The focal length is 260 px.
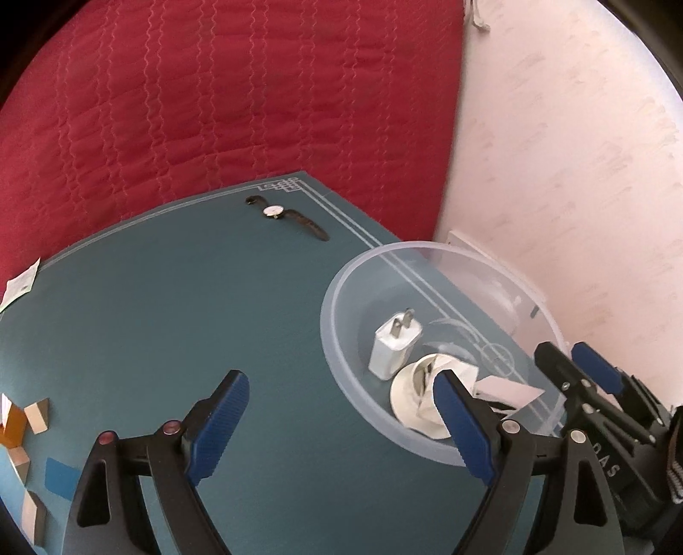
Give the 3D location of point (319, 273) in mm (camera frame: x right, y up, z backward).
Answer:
(-26, 29, -277)

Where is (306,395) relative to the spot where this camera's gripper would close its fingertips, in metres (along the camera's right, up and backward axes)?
(-0.026, -0.033, -0.048)

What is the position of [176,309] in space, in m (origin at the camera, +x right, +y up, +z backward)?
(-0.166, -0.009, -0.225)

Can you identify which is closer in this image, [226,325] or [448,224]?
[226,325]

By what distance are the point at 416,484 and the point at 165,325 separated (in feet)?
0.812

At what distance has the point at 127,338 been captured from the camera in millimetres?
192

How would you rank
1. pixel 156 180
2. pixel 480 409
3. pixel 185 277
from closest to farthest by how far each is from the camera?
pixel 480 409 < pixel 185 277 < pixel 156 180

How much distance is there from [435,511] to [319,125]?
2.022 feet

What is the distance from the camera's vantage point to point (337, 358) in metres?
0.162

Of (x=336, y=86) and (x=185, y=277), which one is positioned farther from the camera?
(x=336, y=86)

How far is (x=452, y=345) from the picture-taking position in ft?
0.711

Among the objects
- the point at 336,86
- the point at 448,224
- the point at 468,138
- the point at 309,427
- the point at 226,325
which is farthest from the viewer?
the point at 448,224

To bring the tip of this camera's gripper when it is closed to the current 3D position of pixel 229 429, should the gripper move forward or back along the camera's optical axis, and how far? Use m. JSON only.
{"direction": "back", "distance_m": 0.046}

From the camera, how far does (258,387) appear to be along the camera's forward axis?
17.9 cm

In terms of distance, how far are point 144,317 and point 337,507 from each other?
0.795 ft

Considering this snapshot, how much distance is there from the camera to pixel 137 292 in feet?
0.771

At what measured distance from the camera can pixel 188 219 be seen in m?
0.352

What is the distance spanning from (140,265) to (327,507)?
1.117ft

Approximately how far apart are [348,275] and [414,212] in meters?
0.634

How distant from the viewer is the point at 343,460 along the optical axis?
5.75 inches

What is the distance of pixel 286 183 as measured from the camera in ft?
1.521

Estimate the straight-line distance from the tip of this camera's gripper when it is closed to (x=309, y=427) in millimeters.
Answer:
63

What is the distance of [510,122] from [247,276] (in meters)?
0.754

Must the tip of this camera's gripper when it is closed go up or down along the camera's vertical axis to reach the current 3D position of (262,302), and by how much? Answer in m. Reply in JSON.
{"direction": "up", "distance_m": 0.033}

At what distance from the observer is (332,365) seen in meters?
0.161

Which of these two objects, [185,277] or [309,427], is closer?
[309,427]

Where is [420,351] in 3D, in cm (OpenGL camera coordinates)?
(6.4, -4.3, -21.1)
